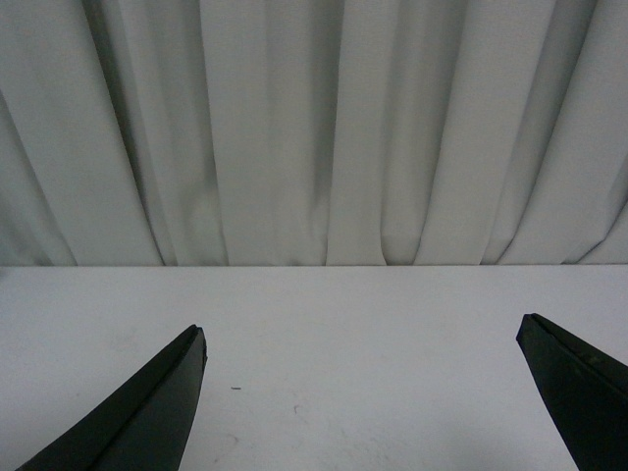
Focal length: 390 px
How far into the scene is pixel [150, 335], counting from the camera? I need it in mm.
458 mm.
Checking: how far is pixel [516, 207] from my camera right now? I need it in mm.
515 mm.
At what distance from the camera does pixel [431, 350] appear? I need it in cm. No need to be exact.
44 cm.
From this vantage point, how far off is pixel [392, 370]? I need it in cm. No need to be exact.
41 cm.
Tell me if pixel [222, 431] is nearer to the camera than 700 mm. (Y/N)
Y.
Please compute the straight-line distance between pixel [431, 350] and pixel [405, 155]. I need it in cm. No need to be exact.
23 cm.
